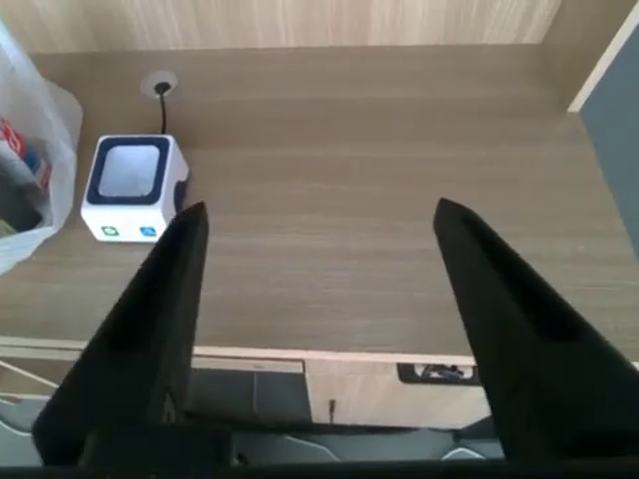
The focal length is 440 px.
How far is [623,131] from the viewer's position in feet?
5.27

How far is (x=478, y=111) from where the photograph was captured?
0.61 m

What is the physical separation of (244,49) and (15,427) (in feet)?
3.54

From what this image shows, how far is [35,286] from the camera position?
46.6 centimetres

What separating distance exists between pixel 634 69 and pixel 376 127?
168.6 centimetres

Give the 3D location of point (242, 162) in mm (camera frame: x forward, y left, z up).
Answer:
(560, 100, 100)

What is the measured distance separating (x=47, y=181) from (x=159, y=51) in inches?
11.49

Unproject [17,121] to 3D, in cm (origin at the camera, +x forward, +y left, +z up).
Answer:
(54.6, 40.4, 15.8)

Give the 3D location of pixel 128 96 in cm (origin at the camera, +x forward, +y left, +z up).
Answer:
(62.5, 28.6, 21.5)

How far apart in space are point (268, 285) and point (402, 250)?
0.15 m

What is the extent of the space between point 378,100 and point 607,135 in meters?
1.36

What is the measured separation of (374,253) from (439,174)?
0.14m

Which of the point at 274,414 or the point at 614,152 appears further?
the point at 614,152

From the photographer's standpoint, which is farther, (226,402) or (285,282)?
(226,402)

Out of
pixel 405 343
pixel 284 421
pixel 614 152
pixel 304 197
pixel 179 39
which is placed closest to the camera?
pixel 405 343

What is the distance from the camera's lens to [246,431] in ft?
3.42

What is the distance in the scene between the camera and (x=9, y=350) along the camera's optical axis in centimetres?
48.7

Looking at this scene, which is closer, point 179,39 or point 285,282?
point 285,282

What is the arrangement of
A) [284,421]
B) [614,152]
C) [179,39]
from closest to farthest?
[179,39] → [284,421] → [614,152]

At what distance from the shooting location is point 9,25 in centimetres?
62.8

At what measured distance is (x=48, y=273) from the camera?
475mm

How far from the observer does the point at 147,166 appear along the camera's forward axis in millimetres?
475

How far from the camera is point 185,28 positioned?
0.64 metres
